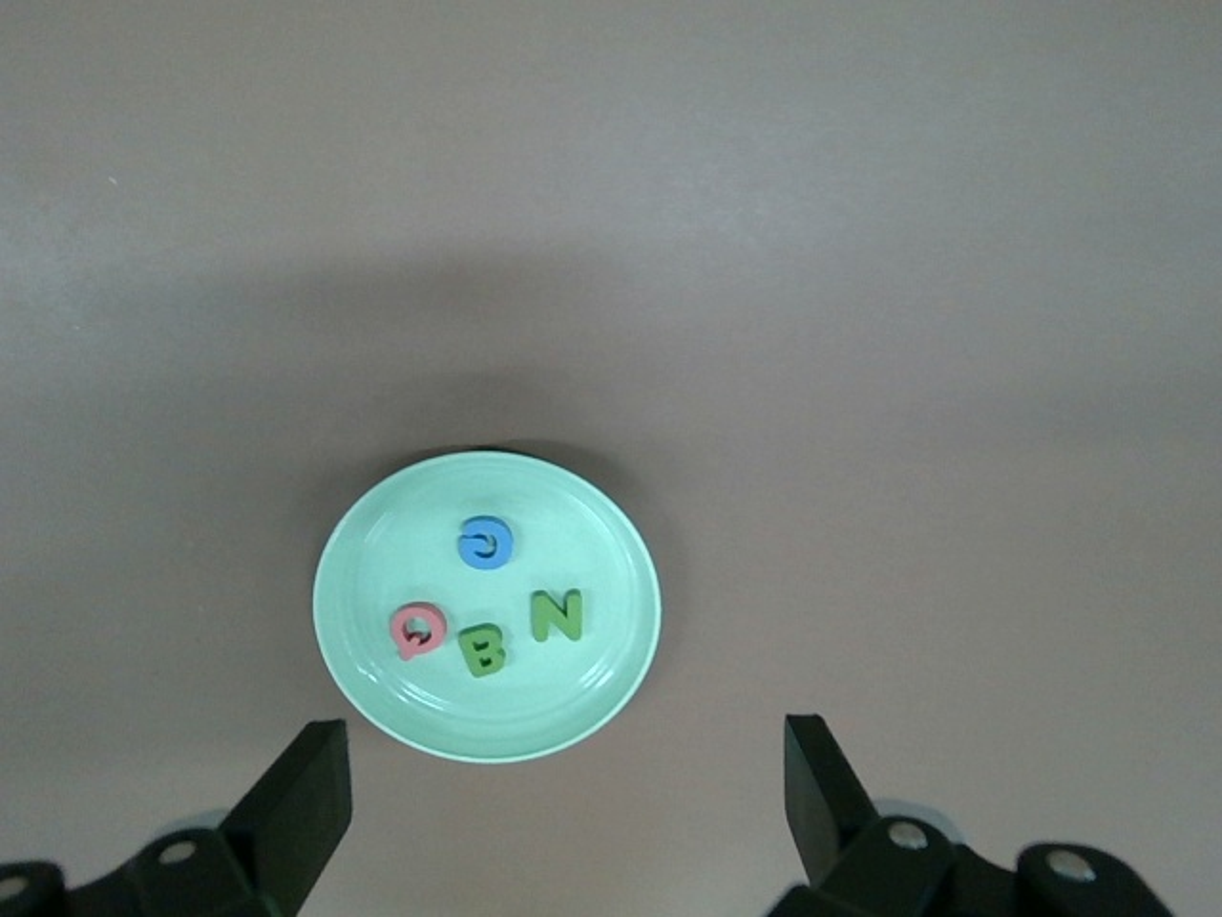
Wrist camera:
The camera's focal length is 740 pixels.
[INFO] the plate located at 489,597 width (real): 198 millimetres
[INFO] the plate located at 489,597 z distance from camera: 445 millimetres
